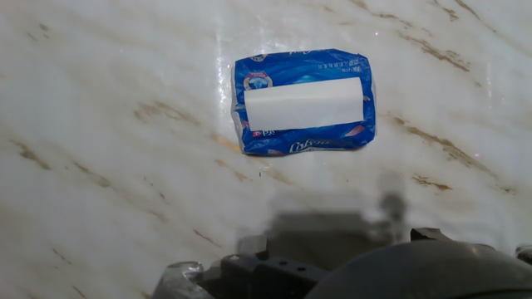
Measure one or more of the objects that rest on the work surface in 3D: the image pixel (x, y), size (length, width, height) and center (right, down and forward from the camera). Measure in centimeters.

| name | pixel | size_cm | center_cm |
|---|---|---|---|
| blue tissue packet | [276, 69] | [14.3, 10.6, 4.5] | [3.8, -5.0, 40.2] |

